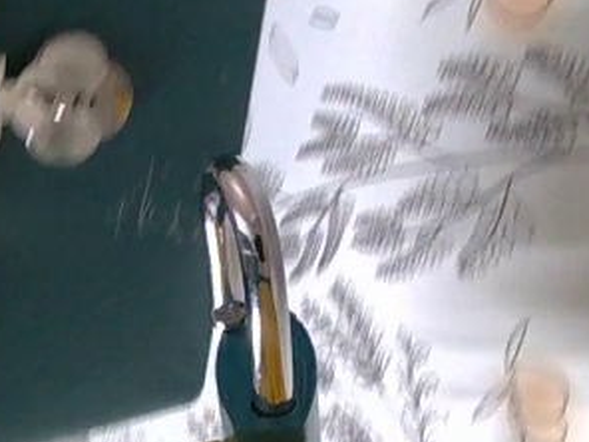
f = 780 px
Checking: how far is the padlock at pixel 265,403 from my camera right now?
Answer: 0.082 m
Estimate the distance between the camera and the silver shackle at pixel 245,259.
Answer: 0.080 m
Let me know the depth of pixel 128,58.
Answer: 0.143 m
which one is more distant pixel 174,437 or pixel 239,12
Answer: pixel 174,437
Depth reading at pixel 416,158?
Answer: 0.132 m
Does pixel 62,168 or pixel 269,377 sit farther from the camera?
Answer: pixel 62,168
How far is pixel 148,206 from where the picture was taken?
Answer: 0.159 m
